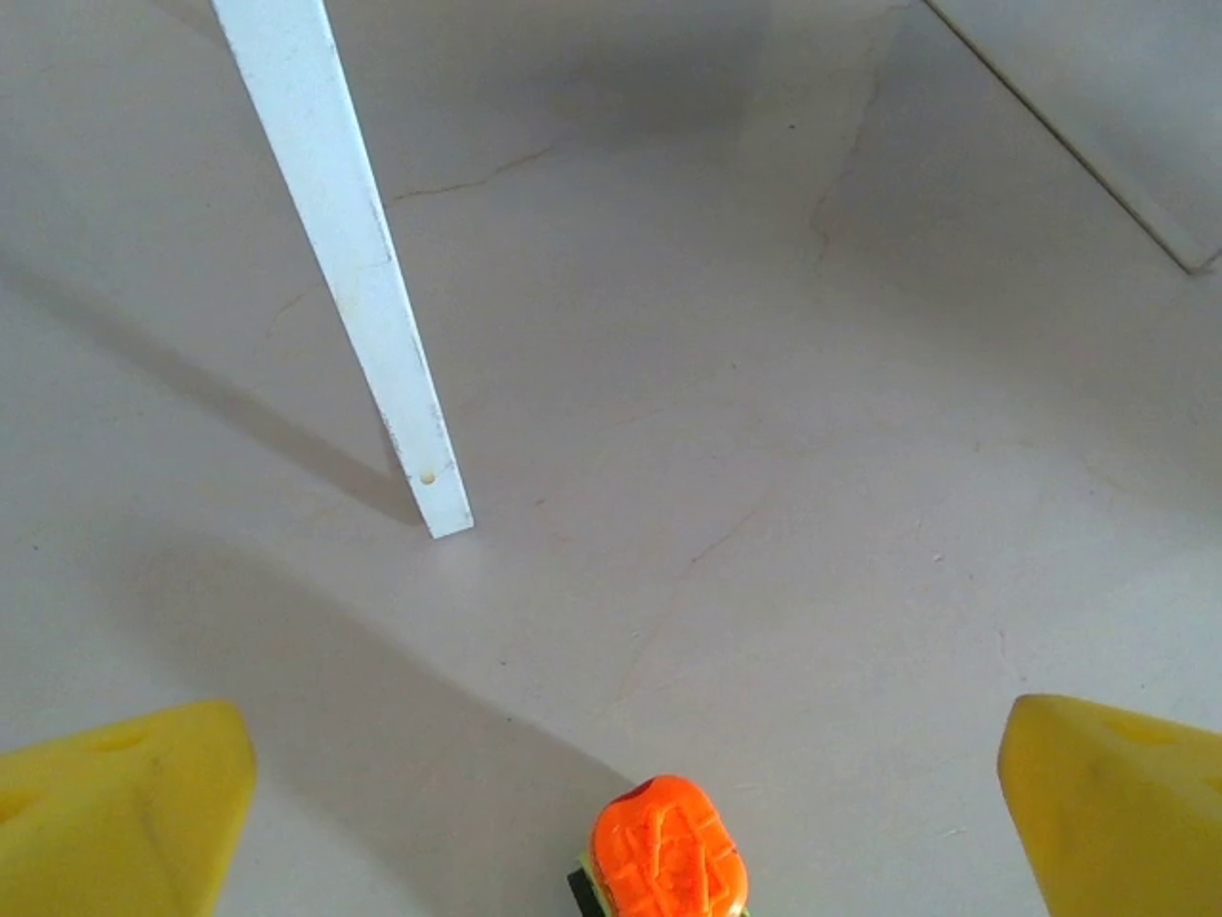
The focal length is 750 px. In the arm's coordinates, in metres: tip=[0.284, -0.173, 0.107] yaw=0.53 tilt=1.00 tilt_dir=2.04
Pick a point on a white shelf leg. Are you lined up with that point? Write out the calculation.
White shelf leg: pixel (365, 287)
Where the gripper would land if it went straight down: (599, 800)
Error right in the picture ≈ -0.042 m
Error up in the picture ≈ 0.067 m
Picture right, in the arm's axes = (cos(yaw), sin(yaw)) = (cos(0.53), sin(0.53)) = (0.863, 0.506)
Picture up, in the arm's axes = (-sin(yaw), cos(yaw)) = (-0.506, 0.863)
Move = error right · picture right + error up · picture up = -0.042 · (0.863, 0.506) + 0.067 · (-0.506, 0.863) = (-0.070, 0.037) m
New position = tip + move = (0.284, -0.173) + (-0.070, 0.037) = (0.214, -0.136) m
Length of the move = √((-0.070)² + 0.037²) = 0.079 m
Lined up (within 0.02 m)? 0.079 ≥ 0.02, so no
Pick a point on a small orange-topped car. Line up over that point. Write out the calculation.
Small orange-topped car: pixel (661, 864)
Where the gripper would land if it went straight down: (599, 800)
Error right in the picture ≈ 0.012 m
Error up in the picture ≈ -0.012 m
Picture right, in the arm's axes = (cos(yaw), sin(yaw)) = (cos(0.53), sin(0.53)) = (0.863, 0.506)
Picture up, in the arm's axes = (-sin(yaw), cos(yaw)) = (-0.506, 0.863)
Move = error right · picture right + error up · picture up = 0.012 · (0.863, 0.506) + (-0.012) · (-0.506, 0.863) = (0.016, -0.004) m
New position = tip + move = (0.284, -0.173) + (0.016, -0.004) = (0.300, -0.177) m
Length of the move = √(0.016² + (-0.004)²) = 0.016 m
Lined up already (within 0.02 m)? 0.016 < 0.02, so yes
